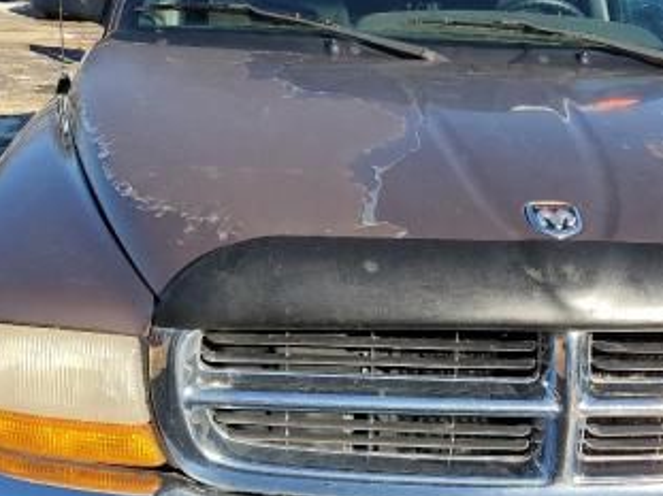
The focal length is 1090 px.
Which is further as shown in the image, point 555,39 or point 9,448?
point 555,39

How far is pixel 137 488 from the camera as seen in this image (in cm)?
187

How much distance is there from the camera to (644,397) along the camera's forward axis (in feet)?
6.03

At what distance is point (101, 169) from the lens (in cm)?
222

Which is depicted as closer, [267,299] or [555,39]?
[267,299]

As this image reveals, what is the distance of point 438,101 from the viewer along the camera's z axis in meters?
2.56

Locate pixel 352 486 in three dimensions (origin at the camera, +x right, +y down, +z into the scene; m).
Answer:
(0.04, 0.41, 1.84)

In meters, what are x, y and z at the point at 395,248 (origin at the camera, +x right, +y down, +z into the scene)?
(0.11, 0.00, 1.83)

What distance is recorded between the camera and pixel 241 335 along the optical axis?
72.2 inches

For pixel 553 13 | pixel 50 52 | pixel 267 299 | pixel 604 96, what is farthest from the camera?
pixel 50 52

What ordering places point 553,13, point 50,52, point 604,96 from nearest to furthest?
point 604,96
point 553,13
point 50,52

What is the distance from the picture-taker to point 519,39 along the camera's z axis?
3095 millimetres

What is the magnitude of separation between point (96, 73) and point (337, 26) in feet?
2.22

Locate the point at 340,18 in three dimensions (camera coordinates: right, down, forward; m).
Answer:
(0.03, -0.66, 3.17)

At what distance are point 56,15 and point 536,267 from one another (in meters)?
2.43

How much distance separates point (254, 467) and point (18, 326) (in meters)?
0.46

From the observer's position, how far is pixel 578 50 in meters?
3.07

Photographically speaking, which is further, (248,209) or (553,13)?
(553,13)

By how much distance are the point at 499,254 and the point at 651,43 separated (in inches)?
66.2

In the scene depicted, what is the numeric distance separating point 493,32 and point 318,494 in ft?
5.62

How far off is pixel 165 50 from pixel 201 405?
1.47 meters

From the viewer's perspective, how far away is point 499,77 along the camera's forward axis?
2.82 metres

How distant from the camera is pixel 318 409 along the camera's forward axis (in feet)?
5.94
